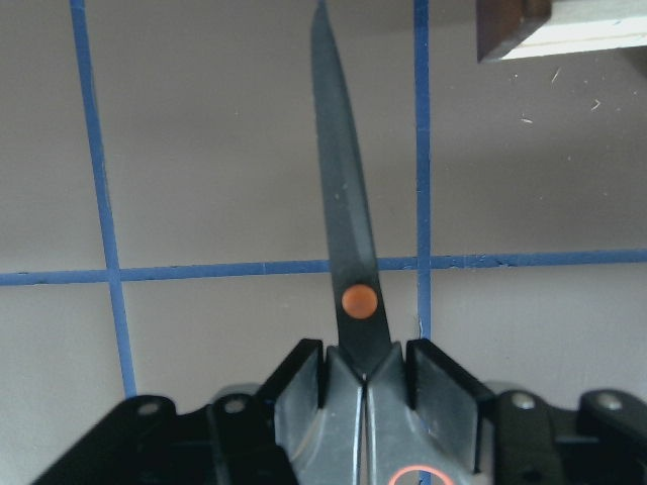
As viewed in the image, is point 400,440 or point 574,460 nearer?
point 574,460

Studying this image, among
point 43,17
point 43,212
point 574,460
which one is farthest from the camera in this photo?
point 43,212

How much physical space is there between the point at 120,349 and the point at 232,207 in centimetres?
14.7

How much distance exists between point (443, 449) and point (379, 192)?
23.2cm

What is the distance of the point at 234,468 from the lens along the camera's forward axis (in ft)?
0.268

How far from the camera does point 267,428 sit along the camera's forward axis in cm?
9.3

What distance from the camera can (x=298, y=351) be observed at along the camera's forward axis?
136 mm

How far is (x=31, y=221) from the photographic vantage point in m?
0.356

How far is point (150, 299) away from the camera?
36.5cm

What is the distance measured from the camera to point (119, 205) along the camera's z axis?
35.1 centimetres

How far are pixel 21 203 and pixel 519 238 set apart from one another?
0.372 m

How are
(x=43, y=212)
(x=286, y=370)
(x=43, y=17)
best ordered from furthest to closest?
(x=43, y=212) > (x=43, y=17) > (x=286, y=370)

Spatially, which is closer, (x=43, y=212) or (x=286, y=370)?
(x=286, y=370)

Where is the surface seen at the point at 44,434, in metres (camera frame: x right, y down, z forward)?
(-0.238, 0.161, 0.391)

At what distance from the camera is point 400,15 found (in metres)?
0.321

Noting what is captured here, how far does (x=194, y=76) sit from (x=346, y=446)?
281 millimetres

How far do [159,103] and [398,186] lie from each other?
18.1 centimetres

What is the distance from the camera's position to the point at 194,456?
0.323 ft

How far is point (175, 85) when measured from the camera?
0.333 m

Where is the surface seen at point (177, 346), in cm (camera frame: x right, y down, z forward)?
(-12.1, 8.3, 37.2)

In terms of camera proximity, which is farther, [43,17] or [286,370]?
[43,17]

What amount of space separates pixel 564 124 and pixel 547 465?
30.6 centimetres

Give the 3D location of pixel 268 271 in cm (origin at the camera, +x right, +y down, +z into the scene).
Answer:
(-4.8, 2.3, 35.9)
